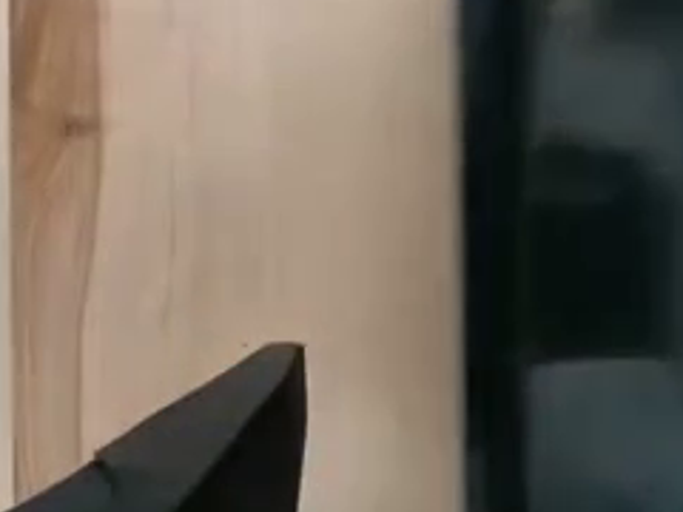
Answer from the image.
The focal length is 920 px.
estimated depth of the spot at pixel (x=194, y=354) (inches): 6.8
viewer distance to the spot at pixel (x=354, y=305) (inches): 6.7
the spot at pixel (x=396, y=337) camera distance (inches): 6.7
3D distance between the spot at pixel (x=650, y=376) and the spot at pixel (x=396, y=337) (inches): 1.9
distance from the spot at pixel (x=194, y=354) to the spot at pixel (x=354, y=305) (inches): 1.2
the spot at pixel (x=194, y=64) distance from viewpoint (inches): 6.5
the spot at pixel (x=163, y=180) to the spot at pixel (x=194, y=64) dist (inches): 0.8
the spot at pixel (x=650, y=376) range from camera (inches): 6.7
